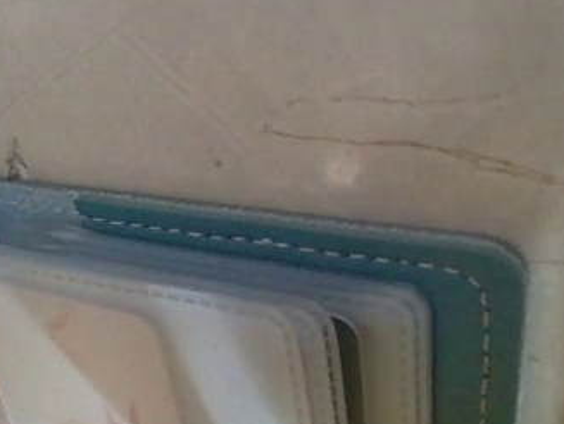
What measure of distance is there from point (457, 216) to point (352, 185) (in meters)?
0.012

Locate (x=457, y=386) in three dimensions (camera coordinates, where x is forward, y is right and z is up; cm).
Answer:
(7.4, 2.0, -2.0)

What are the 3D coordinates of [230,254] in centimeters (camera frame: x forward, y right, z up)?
(8.1, -0.6, -0.5)

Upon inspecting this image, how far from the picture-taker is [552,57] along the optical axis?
5.8cm

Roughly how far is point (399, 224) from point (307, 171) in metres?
0.012

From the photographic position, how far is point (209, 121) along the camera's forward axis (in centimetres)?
7.8

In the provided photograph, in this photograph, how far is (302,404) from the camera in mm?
76

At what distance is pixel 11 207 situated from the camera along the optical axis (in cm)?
9.8

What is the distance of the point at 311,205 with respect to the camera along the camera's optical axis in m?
0.077

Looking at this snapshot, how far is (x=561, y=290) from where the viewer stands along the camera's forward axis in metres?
0.067

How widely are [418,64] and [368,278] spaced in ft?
0.076

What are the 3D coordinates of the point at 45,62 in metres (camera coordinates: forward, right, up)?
(0.086, -0.029, 0.018)

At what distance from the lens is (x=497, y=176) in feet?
0.213

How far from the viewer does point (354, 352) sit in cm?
7.4

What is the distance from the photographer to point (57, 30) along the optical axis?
0.272 feet

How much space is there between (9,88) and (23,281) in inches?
1.00

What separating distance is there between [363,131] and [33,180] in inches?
2.04
